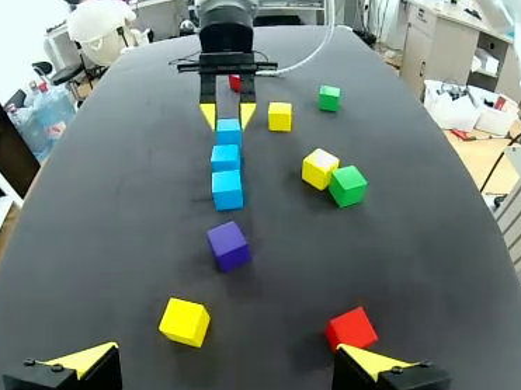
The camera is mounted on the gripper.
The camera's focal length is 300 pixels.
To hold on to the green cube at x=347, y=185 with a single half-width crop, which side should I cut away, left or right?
left
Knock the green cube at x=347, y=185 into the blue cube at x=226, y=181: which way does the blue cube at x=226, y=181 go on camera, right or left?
left
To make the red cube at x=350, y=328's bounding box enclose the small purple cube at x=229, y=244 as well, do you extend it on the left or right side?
left
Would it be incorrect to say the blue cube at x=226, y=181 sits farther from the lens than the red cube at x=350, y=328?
no
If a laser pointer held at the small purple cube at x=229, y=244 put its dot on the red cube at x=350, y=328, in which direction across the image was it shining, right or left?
right
